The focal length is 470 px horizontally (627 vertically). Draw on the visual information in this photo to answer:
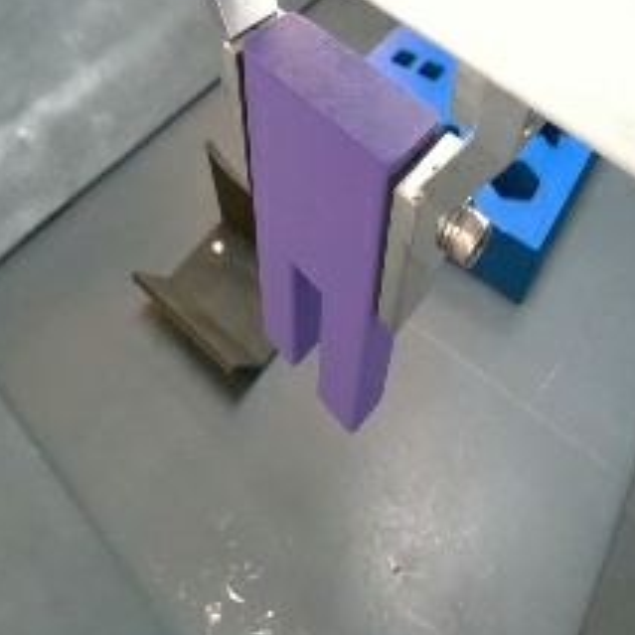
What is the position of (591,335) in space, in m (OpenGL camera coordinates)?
(0.219, -0.011, -0.375)

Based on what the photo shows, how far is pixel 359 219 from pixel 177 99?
1.625 feet

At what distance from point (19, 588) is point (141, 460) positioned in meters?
0.101

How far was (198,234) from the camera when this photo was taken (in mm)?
454

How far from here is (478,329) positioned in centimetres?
38.3

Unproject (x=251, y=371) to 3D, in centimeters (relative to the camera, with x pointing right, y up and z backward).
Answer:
(-5.3, -3.3, -37.7)

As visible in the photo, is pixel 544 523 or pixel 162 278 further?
pixel 162 278

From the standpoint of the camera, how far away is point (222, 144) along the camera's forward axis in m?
0.521

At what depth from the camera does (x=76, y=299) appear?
42.4cm

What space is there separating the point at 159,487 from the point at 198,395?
0.200 ft

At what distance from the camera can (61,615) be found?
257 millimetres

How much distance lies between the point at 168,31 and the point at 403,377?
0.423 m

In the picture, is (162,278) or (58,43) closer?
(162,278)

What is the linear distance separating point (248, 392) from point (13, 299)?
0.247m

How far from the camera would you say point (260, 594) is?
29.7 cm

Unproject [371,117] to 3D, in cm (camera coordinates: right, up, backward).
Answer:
(1.3, 3.6, -11.3)

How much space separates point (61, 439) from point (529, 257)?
1.246 ft

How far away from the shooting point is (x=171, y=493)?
332mm

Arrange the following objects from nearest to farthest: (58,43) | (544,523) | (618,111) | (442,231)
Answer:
1. (618,111)
2. (442,231)
3. (544,523)
4. (58,43)

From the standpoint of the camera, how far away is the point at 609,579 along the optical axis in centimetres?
28.1

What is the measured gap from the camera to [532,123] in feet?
0.296

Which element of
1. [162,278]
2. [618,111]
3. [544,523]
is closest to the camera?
[618,111]
